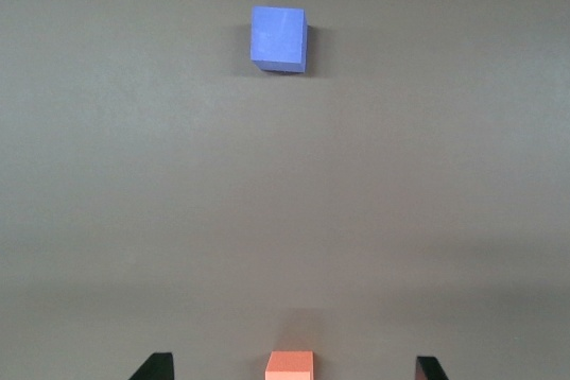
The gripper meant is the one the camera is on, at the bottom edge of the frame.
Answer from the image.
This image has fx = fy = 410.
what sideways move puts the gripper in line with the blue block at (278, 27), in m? 0.040 to the left
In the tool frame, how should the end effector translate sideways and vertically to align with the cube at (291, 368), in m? 0.032 to the left / 0.196 down
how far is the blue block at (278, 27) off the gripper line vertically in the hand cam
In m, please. 0.239 up
